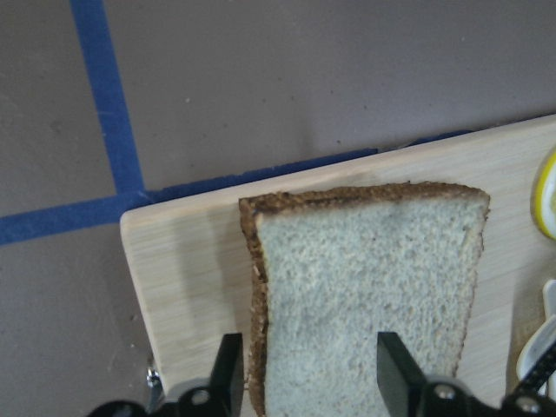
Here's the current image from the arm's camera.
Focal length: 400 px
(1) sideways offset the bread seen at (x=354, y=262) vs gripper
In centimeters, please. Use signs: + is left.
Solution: -1.7
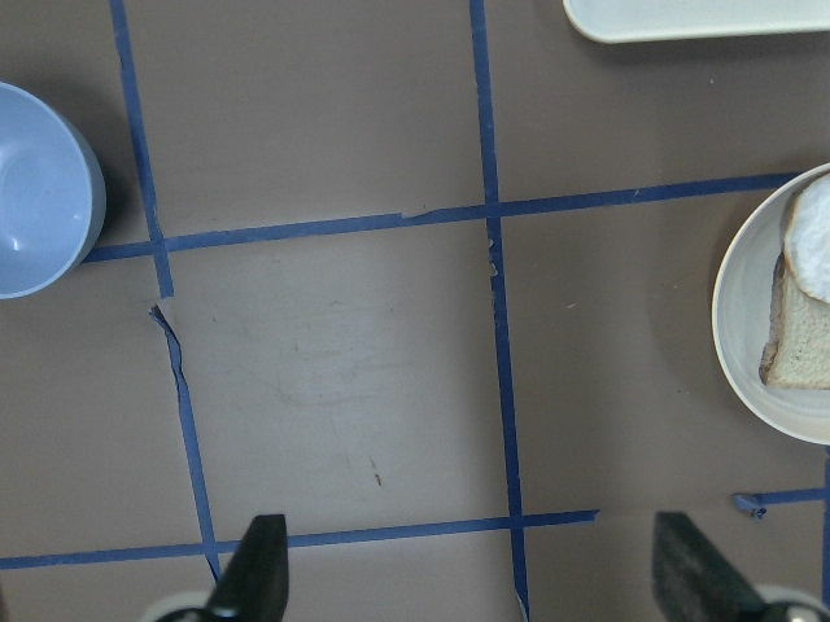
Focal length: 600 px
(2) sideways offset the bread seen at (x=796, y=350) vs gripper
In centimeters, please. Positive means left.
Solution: -25.1
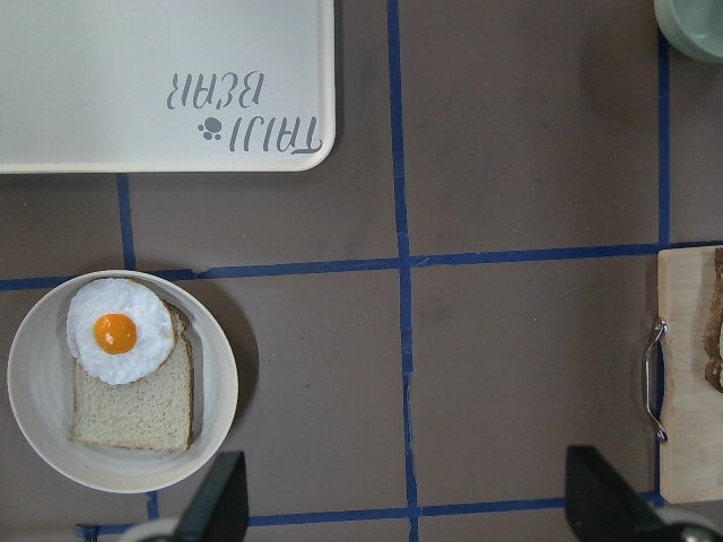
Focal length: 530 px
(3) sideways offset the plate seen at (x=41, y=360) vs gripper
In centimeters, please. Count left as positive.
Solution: 30.2
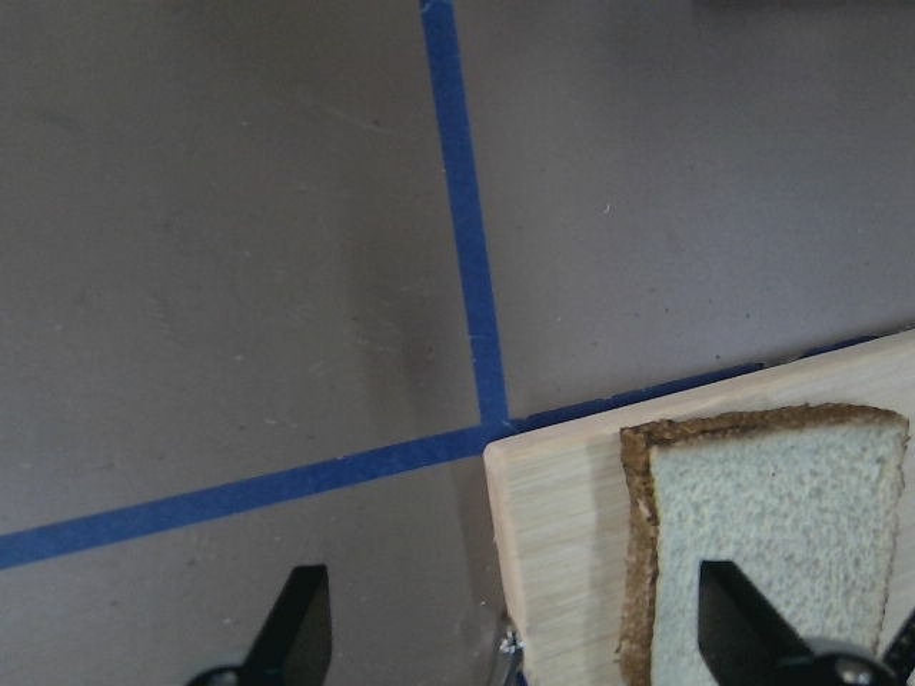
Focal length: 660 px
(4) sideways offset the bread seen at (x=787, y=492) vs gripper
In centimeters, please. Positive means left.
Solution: -9.9
